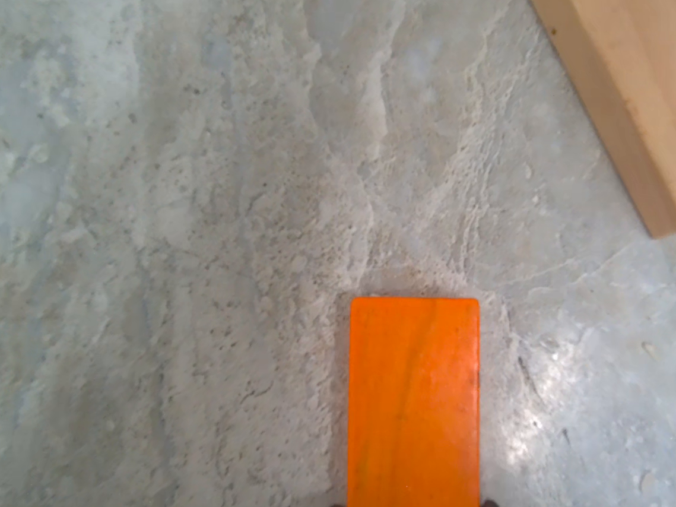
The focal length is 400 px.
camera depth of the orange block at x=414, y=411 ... 8.1 centimeters
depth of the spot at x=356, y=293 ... 10.2 centimeters
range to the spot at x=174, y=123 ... 11.5 centimeters
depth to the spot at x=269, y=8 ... 11.5 centimeters
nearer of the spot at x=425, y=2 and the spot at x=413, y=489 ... the spot at x=413, y=489
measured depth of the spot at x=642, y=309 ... 9.0 centimeters
